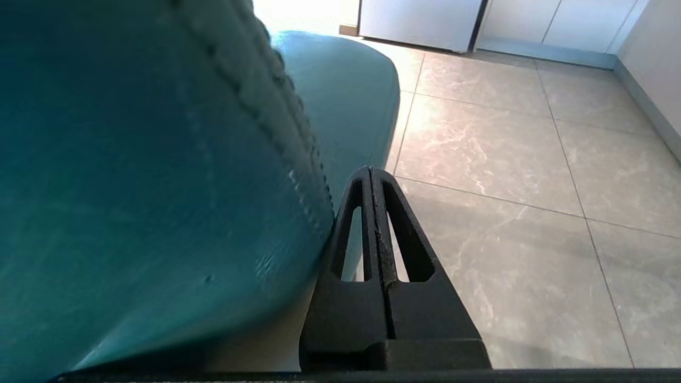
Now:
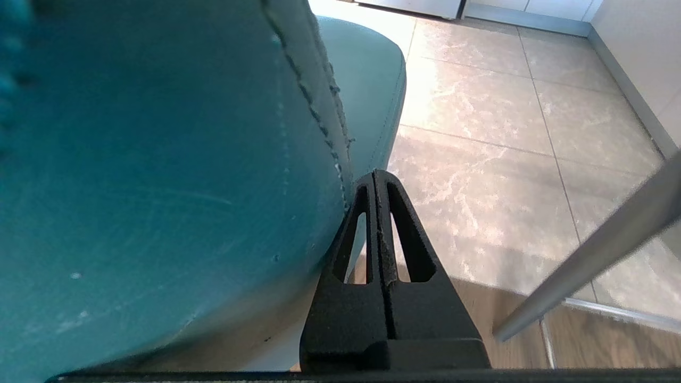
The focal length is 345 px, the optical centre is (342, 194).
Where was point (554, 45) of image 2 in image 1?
[576, 79]
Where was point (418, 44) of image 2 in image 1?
[426, 81]
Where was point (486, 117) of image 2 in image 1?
[501, 167]
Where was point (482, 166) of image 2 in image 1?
[498, 231]
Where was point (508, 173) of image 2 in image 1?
[530, 240]
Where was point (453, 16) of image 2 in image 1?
[464, 48]
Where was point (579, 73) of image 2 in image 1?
[607, 112]
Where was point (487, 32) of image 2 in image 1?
[501, 66]
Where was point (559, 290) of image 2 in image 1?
out of view
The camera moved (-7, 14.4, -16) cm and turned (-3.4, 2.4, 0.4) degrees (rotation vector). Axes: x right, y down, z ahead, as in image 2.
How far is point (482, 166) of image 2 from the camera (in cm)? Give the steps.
Match in image 1: (498, 231)
Lens distortion: small
Without the rotation = (498, 231) rotated by (3.4, -2.4, -0.4) degrees = (480, 209)
Shift in y = 209 - 166 = 43 px
Pixels from centre = 209 - 194 = 15 px
Depth = (focal length · move down - pixels from centre · move ahead) / shift = (345 · 14.4 - 15 · (-16)) / 43 = (4968 - (-240)) / 43 = 5208 / 43 = 121.1 cm
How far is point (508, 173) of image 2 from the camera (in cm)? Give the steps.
Match in image 1: (530, 240)
Lens distortion: small
Without the rotation = (530, 240) rotated by (3.4, -2.4, -0.4) degrees = (511, 217)
Shift in y = 217 - 173 = 44 px
Pixels from centre = 217 - 194 = 23 px
Depth = (focal length · move down - pixels from centre · move ahead) / shift = (345 · 14.4 - 23 · (-16)) / 44 = (4968 - (-368)) / 44 = 5336 / 44 = 121.3 cm
